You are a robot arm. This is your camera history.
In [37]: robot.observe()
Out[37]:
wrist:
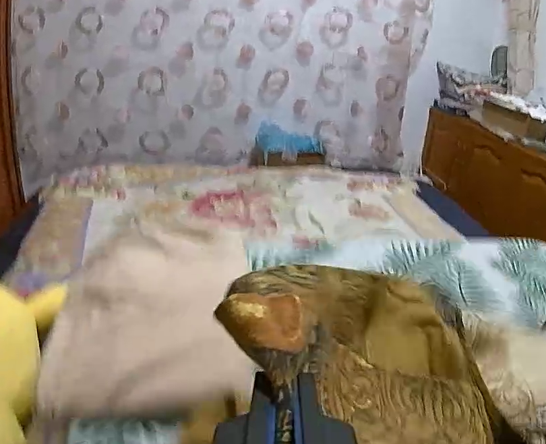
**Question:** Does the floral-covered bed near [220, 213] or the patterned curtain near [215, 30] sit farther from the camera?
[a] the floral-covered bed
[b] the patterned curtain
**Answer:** [b]

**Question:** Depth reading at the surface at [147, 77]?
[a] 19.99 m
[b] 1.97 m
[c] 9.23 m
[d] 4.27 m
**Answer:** [b]

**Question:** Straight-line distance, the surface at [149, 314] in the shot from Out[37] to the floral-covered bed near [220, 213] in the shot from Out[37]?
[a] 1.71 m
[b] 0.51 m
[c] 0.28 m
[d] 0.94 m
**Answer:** [d]

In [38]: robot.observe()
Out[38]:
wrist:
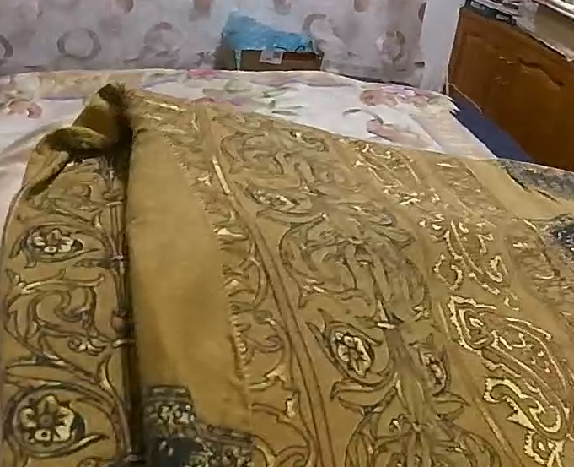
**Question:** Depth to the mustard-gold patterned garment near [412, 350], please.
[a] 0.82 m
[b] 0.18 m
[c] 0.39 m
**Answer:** [b]

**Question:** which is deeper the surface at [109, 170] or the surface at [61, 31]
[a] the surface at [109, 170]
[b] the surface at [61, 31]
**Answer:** [b]

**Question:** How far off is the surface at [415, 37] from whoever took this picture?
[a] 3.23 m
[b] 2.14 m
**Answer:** [b]

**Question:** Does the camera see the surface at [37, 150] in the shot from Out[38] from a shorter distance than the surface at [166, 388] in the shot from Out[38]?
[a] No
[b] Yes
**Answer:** [a]

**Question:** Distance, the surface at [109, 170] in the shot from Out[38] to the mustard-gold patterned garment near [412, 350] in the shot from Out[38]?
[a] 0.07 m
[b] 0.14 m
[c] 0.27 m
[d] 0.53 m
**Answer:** [b]

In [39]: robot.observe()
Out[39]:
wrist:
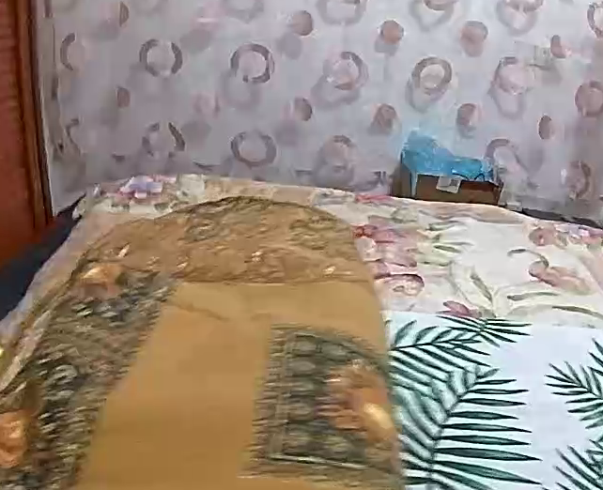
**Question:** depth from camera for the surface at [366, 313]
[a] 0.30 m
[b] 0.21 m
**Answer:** [a]

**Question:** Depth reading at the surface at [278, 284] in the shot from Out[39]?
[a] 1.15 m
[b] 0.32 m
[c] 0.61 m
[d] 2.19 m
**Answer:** [b]

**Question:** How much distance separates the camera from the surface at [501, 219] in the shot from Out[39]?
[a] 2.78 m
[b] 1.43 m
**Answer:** [b]

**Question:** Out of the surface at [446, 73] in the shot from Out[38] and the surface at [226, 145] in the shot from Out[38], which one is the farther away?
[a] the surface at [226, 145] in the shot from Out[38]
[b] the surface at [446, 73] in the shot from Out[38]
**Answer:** [b]

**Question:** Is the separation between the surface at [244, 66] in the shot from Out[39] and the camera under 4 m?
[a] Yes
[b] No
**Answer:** [a]

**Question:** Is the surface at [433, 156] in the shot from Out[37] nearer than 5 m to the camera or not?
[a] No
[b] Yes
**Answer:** [b]

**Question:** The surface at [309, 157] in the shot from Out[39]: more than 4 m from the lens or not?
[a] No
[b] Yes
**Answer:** [a]

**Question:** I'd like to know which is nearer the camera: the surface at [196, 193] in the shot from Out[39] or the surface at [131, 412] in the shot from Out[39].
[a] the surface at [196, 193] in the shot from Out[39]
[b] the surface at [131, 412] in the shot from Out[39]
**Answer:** [b]

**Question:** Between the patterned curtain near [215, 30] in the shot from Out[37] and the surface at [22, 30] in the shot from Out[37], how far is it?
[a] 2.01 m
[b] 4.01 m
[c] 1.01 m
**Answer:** [c]

